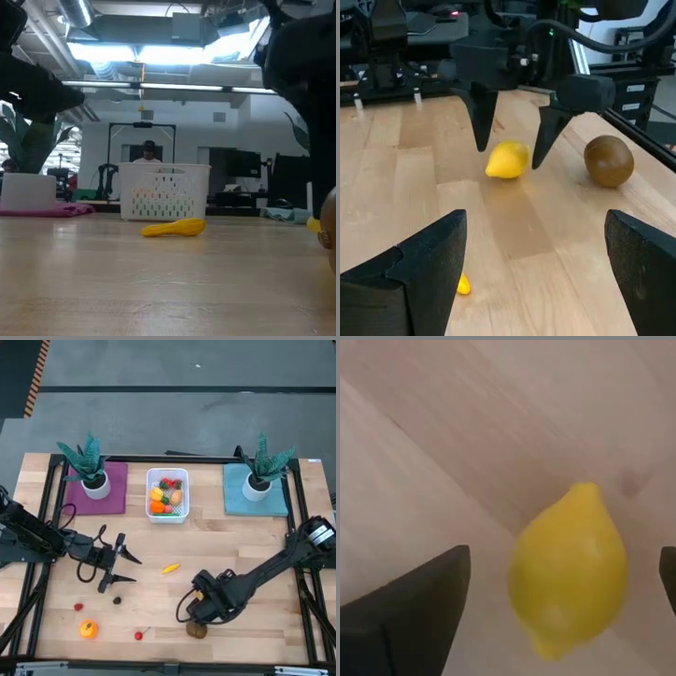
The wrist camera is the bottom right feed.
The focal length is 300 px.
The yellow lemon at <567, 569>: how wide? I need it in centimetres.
approx. 4.5 cm
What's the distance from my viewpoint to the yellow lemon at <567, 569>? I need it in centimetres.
approx. 9.9 cm
